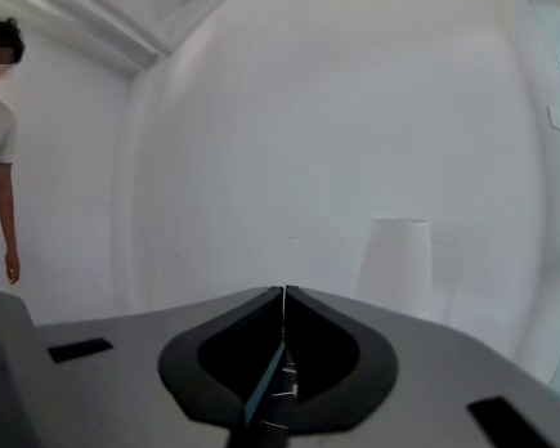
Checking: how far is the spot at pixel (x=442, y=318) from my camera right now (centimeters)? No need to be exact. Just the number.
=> 47
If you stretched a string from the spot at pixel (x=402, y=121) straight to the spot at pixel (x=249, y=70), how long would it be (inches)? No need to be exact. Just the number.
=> 24
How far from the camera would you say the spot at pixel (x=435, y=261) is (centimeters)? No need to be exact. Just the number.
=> 47
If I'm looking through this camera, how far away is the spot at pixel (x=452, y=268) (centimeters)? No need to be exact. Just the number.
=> 45
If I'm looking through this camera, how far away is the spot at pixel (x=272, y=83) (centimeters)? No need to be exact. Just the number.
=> 60
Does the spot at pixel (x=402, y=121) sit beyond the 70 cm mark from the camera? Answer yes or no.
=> no
